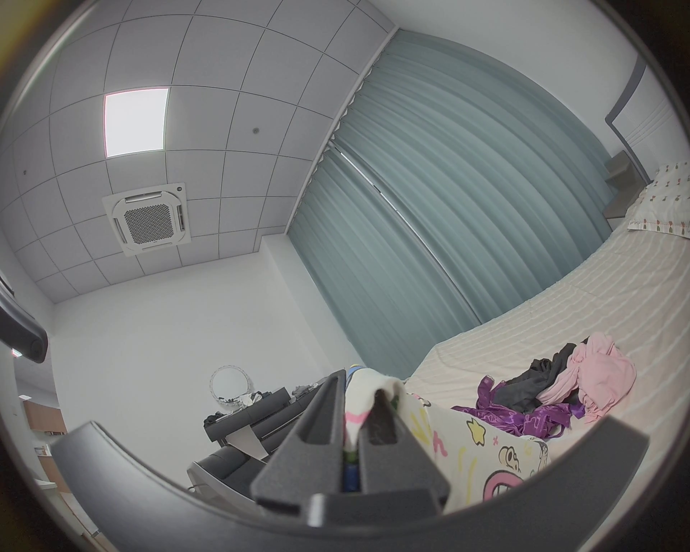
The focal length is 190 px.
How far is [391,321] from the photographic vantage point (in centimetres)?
198.8

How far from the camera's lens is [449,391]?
67.1cm

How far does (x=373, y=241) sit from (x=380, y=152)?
0.91 m

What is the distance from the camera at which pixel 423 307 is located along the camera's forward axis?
1676mm

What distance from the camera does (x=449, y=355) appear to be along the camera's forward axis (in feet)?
3.37

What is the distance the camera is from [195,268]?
2.38m

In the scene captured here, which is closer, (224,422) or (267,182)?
(224,422)

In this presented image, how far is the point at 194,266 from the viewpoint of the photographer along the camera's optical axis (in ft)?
7.83

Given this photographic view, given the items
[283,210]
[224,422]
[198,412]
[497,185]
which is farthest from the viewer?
[283,210]

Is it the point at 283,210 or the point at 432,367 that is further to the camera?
the point at 283,210

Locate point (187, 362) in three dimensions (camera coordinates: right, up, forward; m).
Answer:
(-1.927, -1.047, 1.710)

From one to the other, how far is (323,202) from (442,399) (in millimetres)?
2360

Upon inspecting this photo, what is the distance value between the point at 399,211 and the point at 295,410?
2312mm

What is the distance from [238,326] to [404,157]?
2796 mm

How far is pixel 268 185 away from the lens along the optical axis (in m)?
2.15

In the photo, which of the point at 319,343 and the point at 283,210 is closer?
the point at 319,343

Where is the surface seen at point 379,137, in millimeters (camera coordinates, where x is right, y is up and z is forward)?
(344, 1374, 1553)

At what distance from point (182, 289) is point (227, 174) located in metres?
1.73

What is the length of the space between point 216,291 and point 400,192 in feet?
8.94

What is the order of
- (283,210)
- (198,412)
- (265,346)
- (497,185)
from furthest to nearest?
(283,210), (265,346), (198,412), (497,185)

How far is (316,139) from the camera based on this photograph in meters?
1.94

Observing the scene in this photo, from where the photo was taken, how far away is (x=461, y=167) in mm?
1159

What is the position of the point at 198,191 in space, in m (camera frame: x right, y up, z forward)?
(-1.610, 0.942, 1.605)
